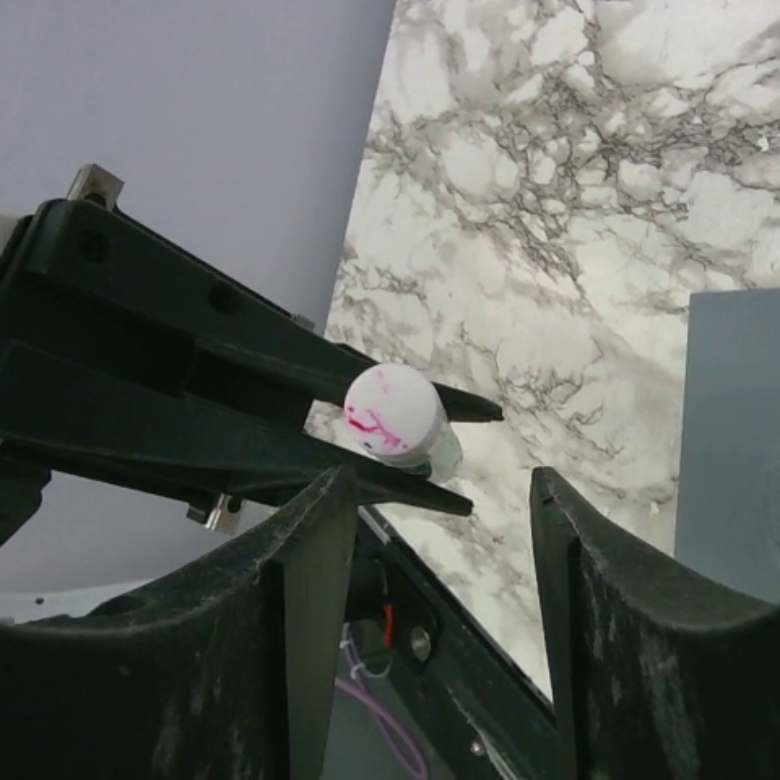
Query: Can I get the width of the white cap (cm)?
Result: 2.0 centimeters
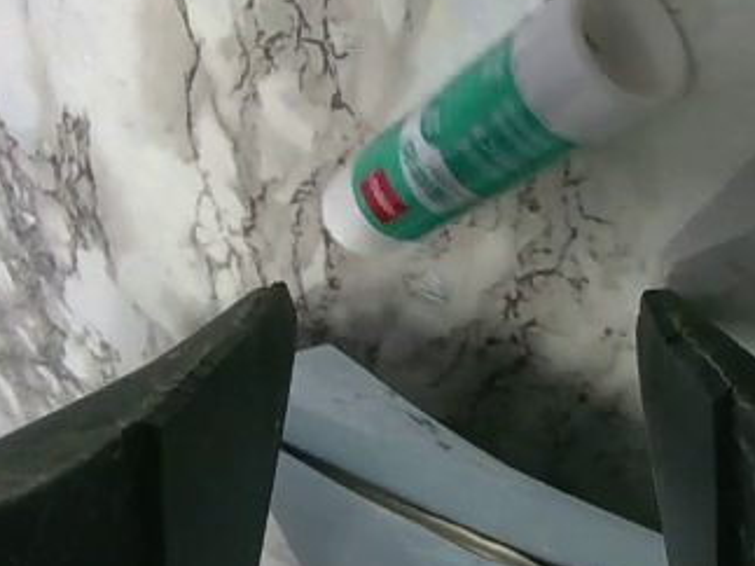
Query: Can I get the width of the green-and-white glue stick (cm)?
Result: 1.9 centimeters
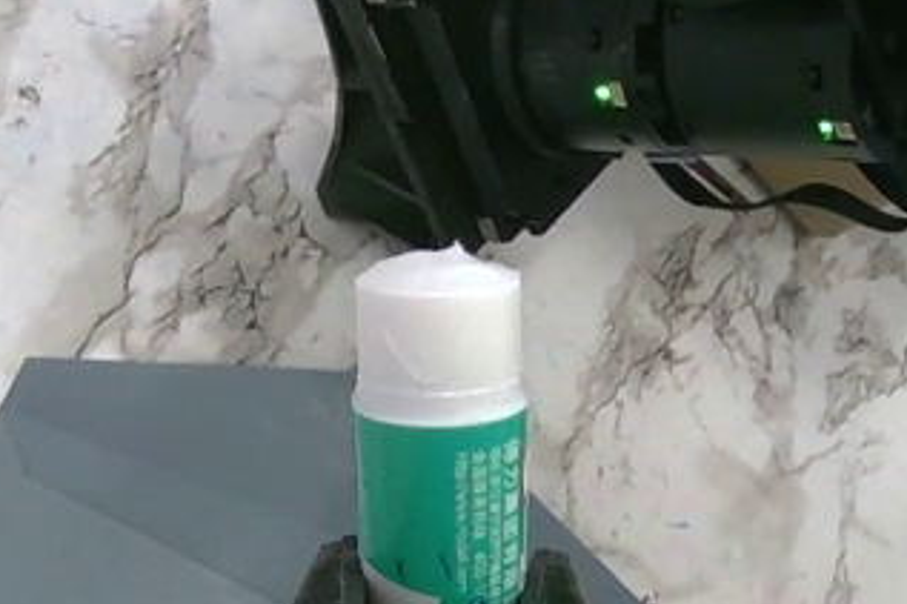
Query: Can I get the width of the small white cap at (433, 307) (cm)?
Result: 1.7 centimeters
